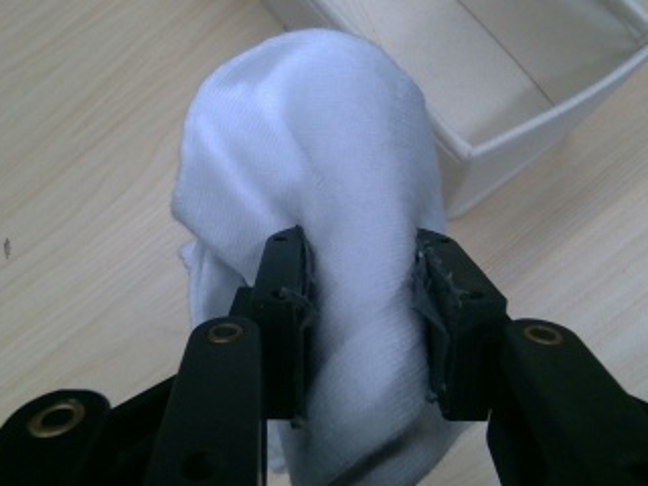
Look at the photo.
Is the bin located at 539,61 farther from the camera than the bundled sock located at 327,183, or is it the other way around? My answer is the bin.
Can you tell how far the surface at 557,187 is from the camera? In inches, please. Around 11.0 inches.
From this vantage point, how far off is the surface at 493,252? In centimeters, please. The surface at 493,252 sits about 28.0 centimeters away.
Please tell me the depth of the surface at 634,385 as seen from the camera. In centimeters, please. Close to 25.7 centimeters.
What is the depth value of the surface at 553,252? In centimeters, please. Close to 27.5 centimeters.
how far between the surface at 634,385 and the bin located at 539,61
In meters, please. Just about 0.199 meters.
